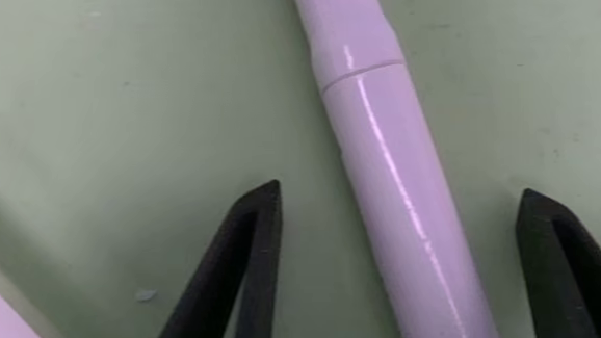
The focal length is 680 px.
**Report the depth value at the surface at [478, 10]. Tell me briefly.**
12.4 cm, roughly.

**distance from camera to the white marker at [416, 282]? Tell me briefly.**
Depth: 11.0 cm.

**distance from camera to the surface at [18, 292]? Tell me briefly.**
Roughly 11.7 cm from the viewpoint.

**Distance of the surface at [61, 93] from the lens? Tell me briefly.**
Estimated at 12.3 cm.

